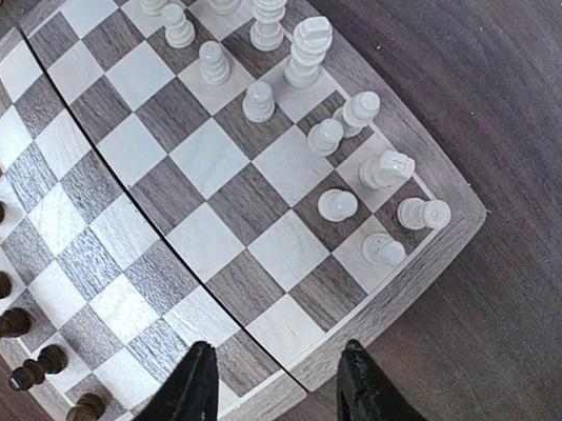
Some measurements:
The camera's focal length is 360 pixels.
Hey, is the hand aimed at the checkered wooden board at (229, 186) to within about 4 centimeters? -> Yes
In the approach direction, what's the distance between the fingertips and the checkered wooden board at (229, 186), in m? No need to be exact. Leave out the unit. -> 0.09
